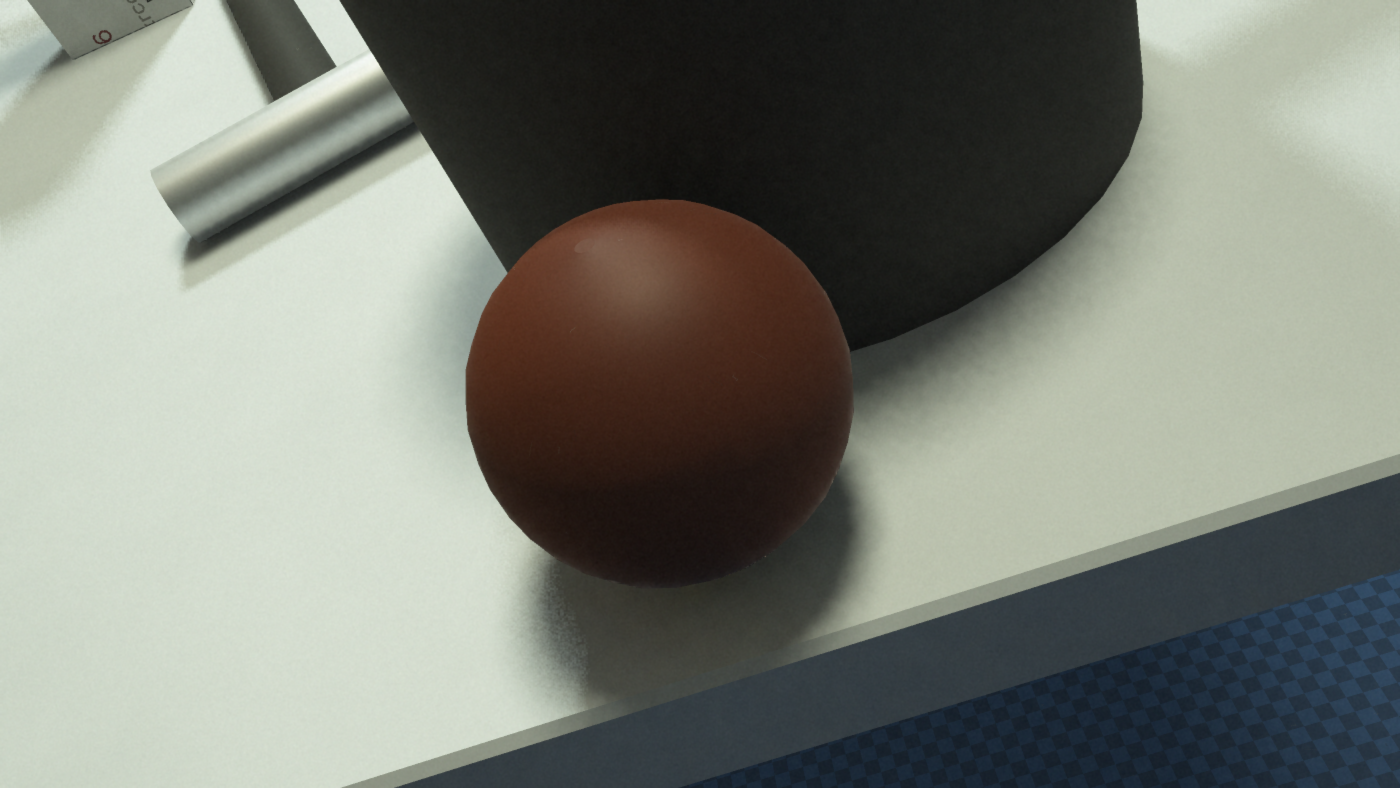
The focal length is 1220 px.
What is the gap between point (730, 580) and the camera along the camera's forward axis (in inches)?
8.70

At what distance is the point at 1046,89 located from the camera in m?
0.233

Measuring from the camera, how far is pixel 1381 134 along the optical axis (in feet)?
0.805

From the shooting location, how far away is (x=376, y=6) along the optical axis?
0.226 metres

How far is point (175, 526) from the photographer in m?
0.291

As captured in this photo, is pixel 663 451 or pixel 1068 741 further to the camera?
pixel 1068 741

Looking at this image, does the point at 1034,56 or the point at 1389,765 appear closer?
the point at 1034,56

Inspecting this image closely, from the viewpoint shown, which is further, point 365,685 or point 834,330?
point 365,685

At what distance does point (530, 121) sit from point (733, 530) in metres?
0.088

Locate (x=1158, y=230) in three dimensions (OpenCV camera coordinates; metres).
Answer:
(0.093, -0.033, 0.248)

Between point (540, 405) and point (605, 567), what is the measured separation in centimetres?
3.0

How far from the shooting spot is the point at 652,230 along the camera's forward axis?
0.190 m

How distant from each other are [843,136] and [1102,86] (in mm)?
65

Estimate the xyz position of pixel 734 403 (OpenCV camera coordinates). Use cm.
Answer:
(0.5, 0.1, 18.1)

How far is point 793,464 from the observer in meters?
0.189

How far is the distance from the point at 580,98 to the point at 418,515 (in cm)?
10.0

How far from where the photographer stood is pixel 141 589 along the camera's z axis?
0.914 feet

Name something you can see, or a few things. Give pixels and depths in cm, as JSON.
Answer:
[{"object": "hammer", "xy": [284, 130], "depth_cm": 38.4}]
